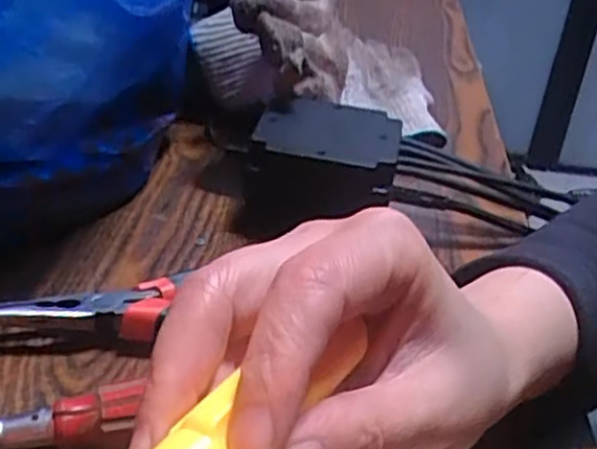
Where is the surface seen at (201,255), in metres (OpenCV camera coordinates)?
(-0.050, 0.016, 0.386)

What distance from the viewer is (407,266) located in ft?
0.608

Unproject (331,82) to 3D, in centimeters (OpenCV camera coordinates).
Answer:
(2.0, -8.7, 45.9)

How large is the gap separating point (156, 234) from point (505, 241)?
0.626ft

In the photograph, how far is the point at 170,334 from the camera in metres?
0.170

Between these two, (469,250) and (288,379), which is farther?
(469,250)

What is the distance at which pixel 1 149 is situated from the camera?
323 mm

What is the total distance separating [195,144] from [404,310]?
1.017 ft

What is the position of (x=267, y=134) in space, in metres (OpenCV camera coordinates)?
(-0.016, -0.047, 0.393)

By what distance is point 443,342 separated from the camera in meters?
0.193

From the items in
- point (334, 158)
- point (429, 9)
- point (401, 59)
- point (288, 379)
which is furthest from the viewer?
point (429, 9)

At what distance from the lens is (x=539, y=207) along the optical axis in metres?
0.401

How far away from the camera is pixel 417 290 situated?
189mm

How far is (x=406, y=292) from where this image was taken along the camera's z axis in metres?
0.187

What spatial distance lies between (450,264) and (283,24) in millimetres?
161

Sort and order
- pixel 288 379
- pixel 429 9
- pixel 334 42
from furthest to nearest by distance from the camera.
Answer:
pixel 429 9
pixel 334 42
pixel 288 379

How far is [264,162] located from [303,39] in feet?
0.305

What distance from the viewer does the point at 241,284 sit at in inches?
7.08

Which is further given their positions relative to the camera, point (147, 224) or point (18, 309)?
point (147, 224)

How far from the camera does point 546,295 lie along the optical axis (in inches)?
10.53

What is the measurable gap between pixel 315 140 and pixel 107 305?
14.2cm

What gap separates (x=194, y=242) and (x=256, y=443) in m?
0.257
